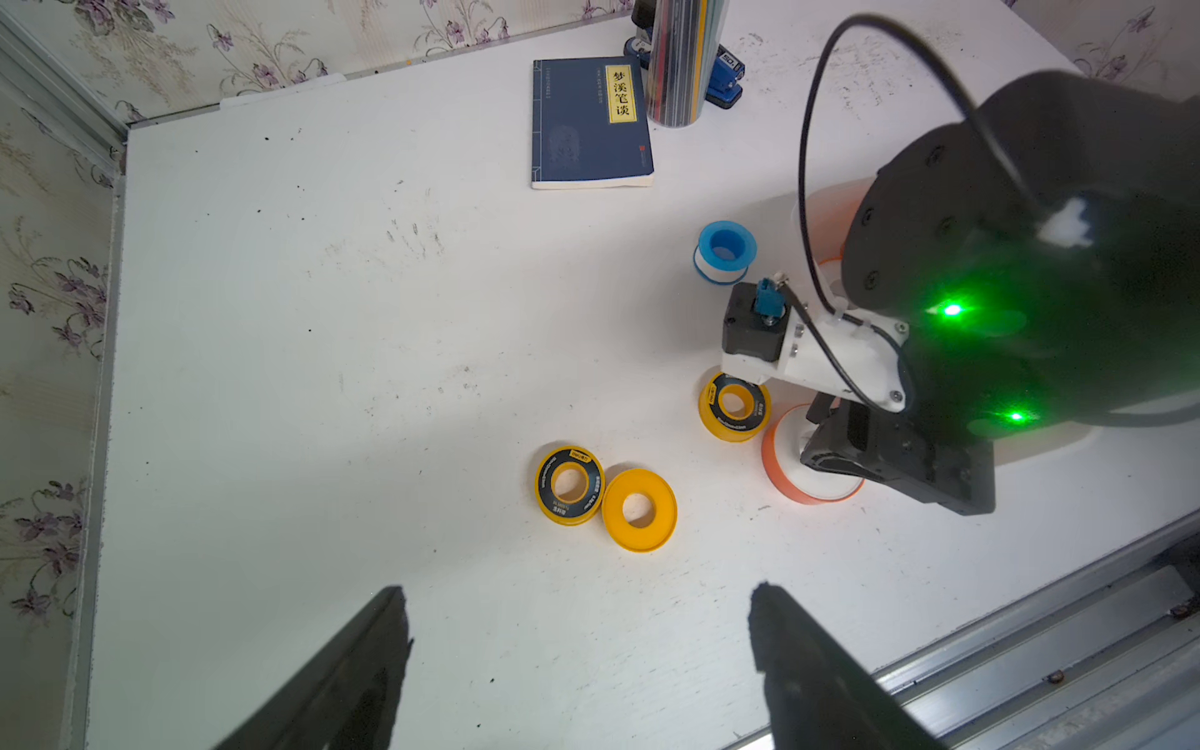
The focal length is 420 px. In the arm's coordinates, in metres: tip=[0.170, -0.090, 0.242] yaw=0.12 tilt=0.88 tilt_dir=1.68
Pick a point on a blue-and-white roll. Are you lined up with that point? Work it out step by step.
Blue-and-white roll: pixel (727, 248)
Spot straight below the gripper: (587, 577)
Offset right in the picture ≈ 0.137 m
Offset up in the picture ≈ 0.278 m
Picture right, in the arm's axes = (cos(yaw), sin(yaw)) = (cos(0.12), sin(0.12)) = (0.993, 0.120)
Picture up, in the arm's axes = (-sin(yaw), cos(yaw)) = (-0.120, 0.993)
Move = offset right · picture right + offset up · picture up = 0.137 · (0.993, 0.120) + 0.278 · (-0.120, 0.993) = (0.103, 0.292) m
New position = tip + move = (0.170, -0.090) + (0.103, 0.292) = (0.273, 0.202) m
Distance to move = √(0.103² + 0.292²) = 0.310 m
Lined up (within 0.02 m)? 0.310 ≥ 0.02, so no
